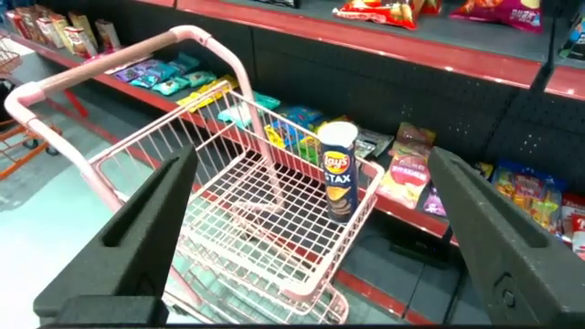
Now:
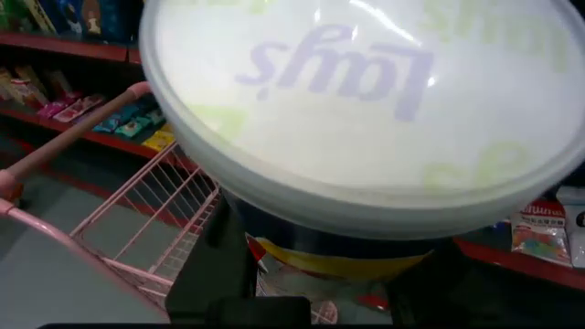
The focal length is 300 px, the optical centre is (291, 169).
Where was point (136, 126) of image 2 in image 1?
[173, 85]
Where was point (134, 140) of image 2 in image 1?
[170, 98]
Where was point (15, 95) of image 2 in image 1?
[67, 43]
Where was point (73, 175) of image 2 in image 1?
[108, 129]
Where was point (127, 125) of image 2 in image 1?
[165, 83]
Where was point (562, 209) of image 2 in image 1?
out of view
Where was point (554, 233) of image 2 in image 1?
out of view
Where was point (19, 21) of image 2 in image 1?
out of view
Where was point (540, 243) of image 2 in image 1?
out of view
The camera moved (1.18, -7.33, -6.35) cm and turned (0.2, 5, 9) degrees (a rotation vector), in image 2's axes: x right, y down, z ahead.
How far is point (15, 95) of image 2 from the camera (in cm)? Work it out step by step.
Match in image 1: (67, 43)
Lens distortion: small
Without the rotation = (67, 43) rotated by (-0.2, -5, -9) degrees = (5, 76)
Parallax in y = 76 - 95 = -19 px
Pixels from centre = 76 - 169 = -93 px
Depth = (focal length * move down - pixels from centre * move ahead) / parallax = (300 * (-7.33) - (-93) * (-6.35)) / (-19) = (-2199 - 590.55) / (-19) = -2789.55 / (-19) = 146.8 cm
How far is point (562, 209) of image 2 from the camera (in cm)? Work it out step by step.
Match in image 1: out of view, so can't triangulate
Estimated depth: about 79.0 cm
